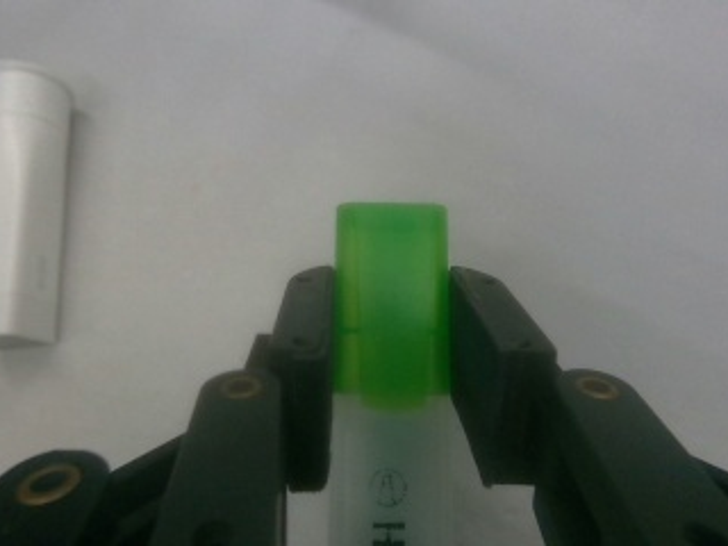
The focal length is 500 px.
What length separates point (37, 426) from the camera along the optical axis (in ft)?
0.460

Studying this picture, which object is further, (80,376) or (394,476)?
(80,376)

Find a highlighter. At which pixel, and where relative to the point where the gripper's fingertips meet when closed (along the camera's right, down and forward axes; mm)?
[390,308], offset (0, 0, -26)

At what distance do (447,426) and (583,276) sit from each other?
0.241ft

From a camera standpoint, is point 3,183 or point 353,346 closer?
point 353,346

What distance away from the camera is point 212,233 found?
154 mm

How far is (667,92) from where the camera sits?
0.154 metres

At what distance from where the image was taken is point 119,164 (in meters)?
0.165

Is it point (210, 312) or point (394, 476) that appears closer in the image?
point (394, 476)

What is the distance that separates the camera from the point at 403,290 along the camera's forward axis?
0.287 ft

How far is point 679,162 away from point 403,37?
9.5 centimetres

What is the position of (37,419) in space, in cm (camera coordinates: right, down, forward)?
(-9.6, 4.3, 14.1)

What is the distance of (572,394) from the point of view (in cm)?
6.7

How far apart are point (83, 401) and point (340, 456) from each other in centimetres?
9.8

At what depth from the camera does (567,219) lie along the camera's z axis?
0.473 ft

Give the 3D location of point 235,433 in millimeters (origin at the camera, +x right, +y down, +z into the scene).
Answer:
(-16, 19, 59)

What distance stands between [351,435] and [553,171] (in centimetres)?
10.5

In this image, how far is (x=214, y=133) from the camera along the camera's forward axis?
0.165m
